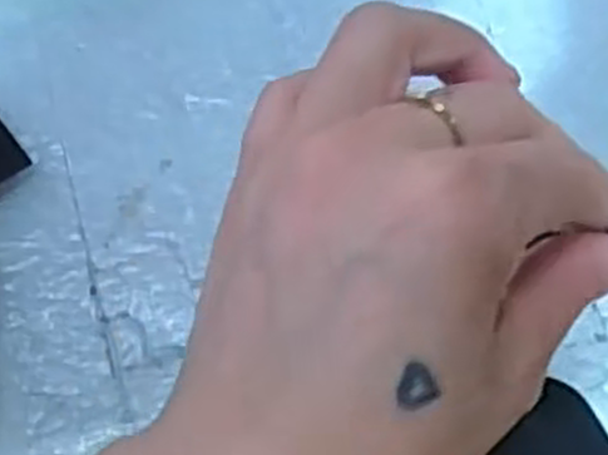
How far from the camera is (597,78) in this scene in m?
0.325

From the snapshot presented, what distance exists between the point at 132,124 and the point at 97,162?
0.056 feet

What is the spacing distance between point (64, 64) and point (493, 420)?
195mm

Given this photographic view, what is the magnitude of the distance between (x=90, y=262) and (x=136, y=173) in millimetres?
33

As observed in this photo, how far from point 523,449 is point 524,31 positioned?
5.48 inches

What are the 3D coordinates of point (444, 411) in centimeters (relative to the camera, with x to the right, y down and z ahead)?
(2.6, 3.4, 18.8)

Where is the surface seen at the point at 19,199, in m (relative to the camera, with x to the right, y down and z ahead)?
(-0.090, -0.009, 0.306)

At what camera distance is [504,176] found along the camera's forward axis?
0.620 feet

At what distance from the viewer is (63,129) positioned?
31.6 centimetres

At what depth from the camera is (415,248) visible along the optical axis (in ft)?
0.594

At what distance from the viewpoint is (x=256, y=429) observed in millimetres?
185

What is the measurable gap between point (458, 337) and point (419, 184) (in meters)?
0.029

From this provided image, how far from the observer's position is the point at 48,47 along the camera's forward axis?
32.8cm

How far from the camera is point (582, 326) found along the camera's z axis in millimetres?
298

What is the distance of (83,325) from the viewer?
29.3 centimetres

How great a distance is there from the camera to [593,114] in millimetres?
319

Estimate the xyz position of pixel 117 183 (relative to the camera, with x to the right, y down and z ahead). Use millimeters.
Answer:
(-59, -14, 310)

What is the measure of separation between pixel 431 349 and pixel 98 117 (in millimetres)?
172
